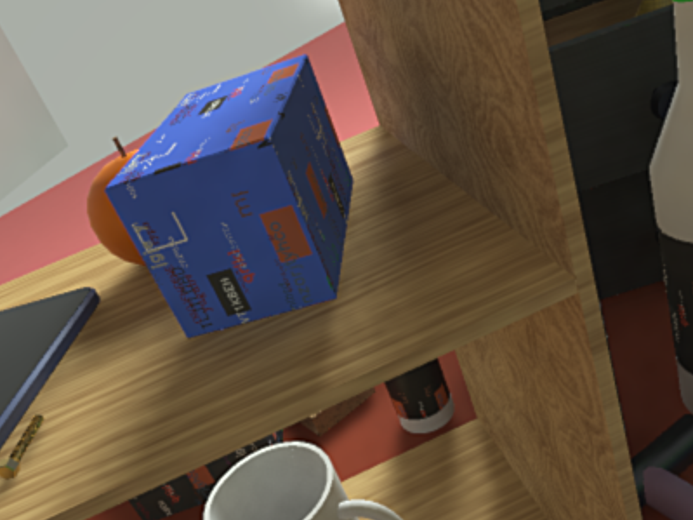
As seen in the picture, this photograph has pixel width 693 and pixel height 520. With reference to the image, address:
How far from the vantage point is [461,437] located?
1.828 feet

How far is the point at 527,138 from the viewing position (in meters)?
0.235

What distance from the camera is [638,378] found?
0.554m

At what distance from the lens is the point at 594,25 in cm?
67.1

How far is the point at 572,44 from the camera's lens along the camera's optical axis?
512mm

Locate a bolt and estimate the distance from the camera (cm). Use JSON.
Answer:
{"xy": [19, 451], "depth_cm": 26.3}

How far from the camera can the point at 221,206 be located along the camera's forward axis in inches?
10.63

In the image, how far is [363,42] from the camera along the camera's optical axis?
0.405 m

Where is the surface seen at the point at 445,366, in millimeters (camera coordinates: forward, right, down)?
(651, 91, 97)

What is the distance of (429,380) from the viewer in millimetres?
565
